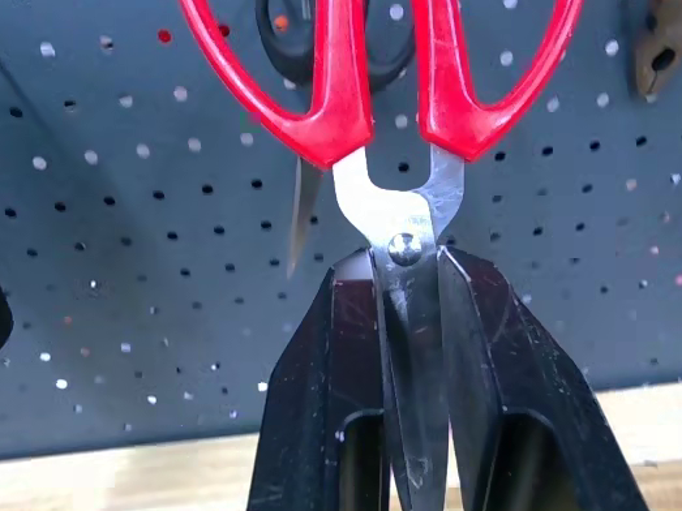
How much distance separates the camera from the point at 197,101?
24.1 centimeters
Seen from the camera, which is farther off, the point at 58,486 or the point at 179,243?
The point at 58,486
Quick one: depth of the point at 162,503?
34.0 centimeters
What's the extra depth of the point at 214,415 beyond the point at 235,288?
6.1 centimeters
Depth reading at the point at 325,232?
28.1 centimeters
